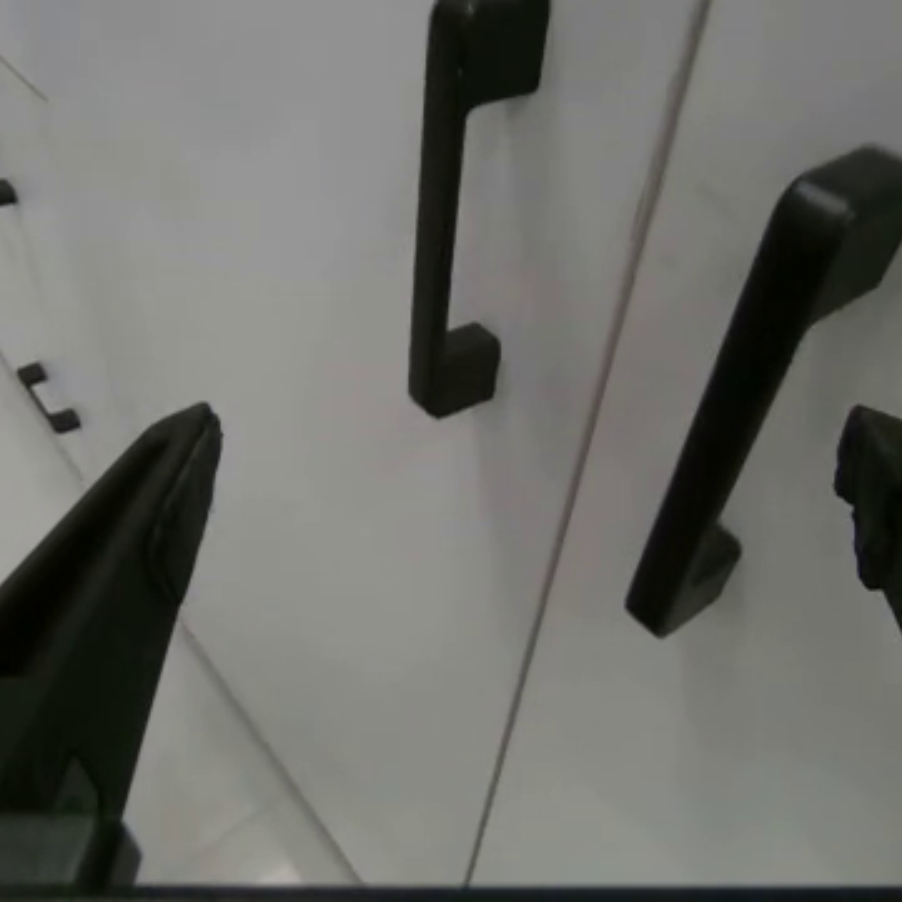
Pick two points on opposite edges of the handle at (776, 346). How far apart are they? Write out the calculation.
Actual size: about 8.7 cm
Opposite edges: (639, 620), (875, 150)
Apparent size = sqrt((875 - 639)^2 + (620 - 150)^2) = 526 px
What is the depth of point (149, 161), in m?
0.325
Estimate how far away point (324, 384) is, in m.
0.272
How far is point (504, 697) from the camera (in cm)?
25.8
